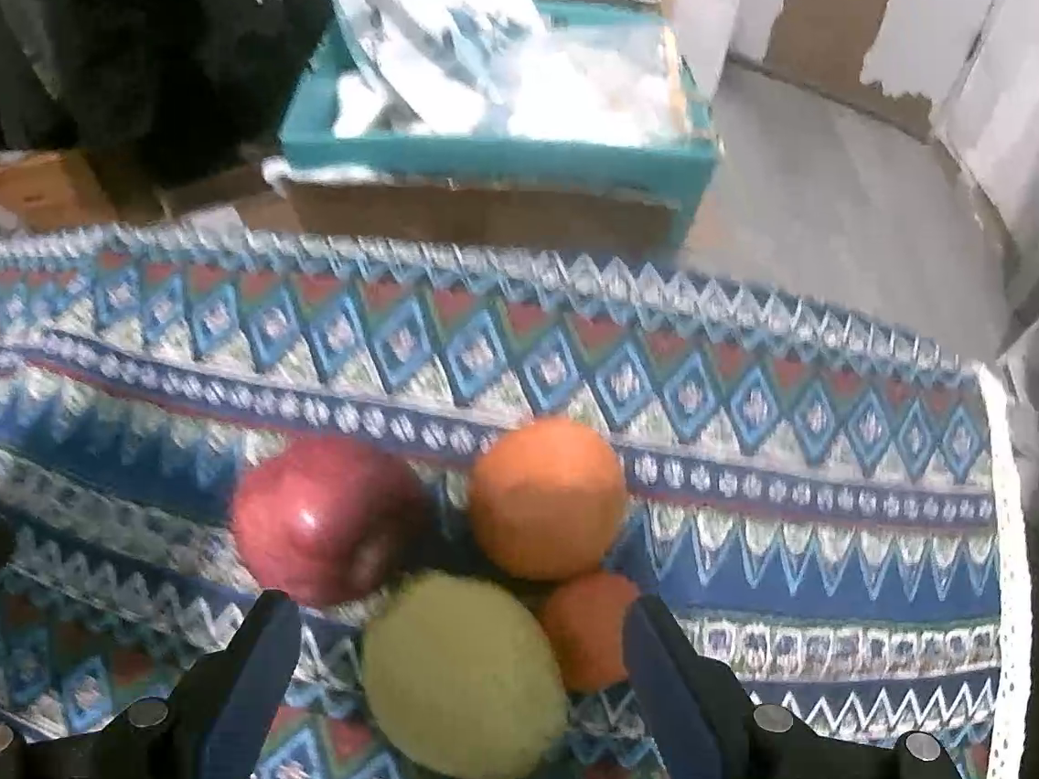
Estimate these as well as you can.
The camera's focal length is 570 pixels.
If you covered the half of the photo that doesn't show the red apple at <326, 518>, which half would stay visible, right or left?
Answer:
Left
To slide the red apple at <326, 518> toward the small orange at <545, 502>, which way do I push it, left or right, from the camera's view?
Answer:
Right
